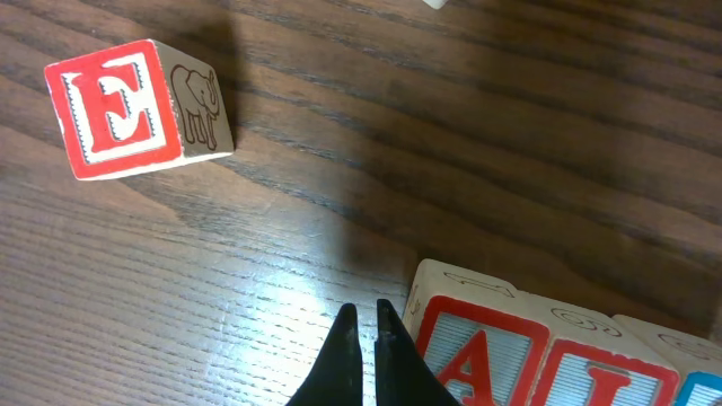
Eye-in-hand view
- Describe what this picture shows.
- A dark gripper points over a brown wood-grain surface, with a red letter block at the upper left and a row of letter blocks at the lower right.
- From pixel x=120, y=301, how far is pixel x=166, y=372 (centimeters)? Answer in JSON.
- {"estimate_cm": 3.0}
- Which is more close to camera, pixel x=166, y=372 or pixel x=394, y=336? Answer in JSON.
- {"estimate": "pixel x=394, y=336"}
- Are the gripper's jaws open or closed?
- The gripper looks closed or nearly closed, with its dark tips close together.
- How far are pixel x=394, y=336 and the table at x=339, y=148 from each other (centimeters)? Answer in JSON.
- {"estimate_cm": 6.0}
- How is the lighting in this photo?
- Dim and uneven, with shadows and a bright glare.
